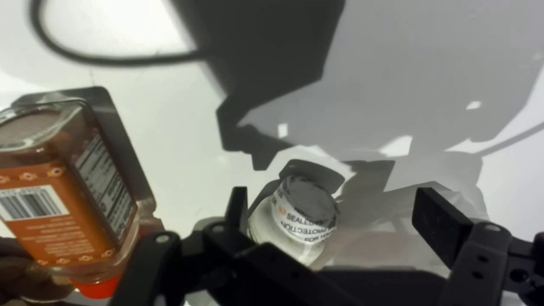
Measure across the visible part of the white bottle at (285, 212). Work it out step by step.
True size ≈ 4.3 cm
Endpoints: (263, 199), (327, 236)
Apparent size = sqrt((327 - 263)^2 + (236 - 199)^2) = 74 px
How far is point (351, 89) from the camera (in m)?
0.165
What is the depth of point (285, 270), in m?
0.087
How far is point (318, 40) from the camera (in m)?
0.147
